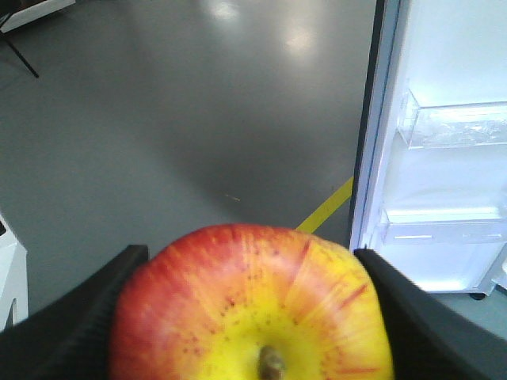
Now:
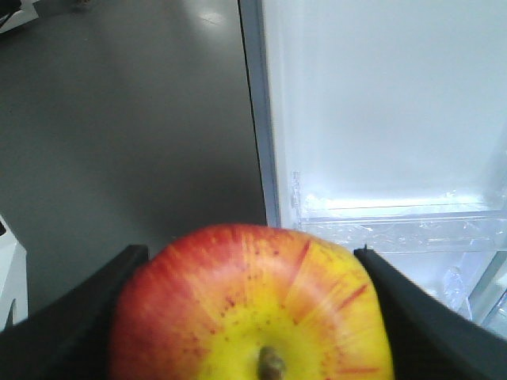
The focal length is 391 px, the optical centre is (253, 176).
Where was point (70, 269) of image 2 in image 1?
[135, 222]
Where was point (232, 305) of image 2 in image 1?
moved
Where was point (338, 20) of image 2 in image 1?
out of view
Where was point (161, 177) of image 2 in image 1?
[209, 145]
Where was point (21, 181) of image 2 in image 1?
[78, 149]
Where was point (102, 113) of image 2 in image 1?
[146, 90]
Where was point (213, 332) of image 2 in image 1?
moved
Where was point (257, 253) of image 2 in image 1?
moved
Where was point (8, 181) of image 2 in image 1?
[65, 149]
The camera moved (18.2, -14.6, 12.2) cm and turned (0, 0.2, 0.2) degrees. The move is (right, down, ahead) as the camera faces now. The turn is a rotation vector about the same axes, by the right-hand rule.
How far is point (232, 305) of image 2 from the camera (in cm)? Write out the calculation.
In image 1: it moved, so can't triangulate
Depth by eye ≈ 8.3 cm
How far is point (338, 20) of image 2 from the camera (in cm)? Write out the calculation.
In image 1: out of view, so can't triangulate
Depth by eye ≈ 36.3 cm
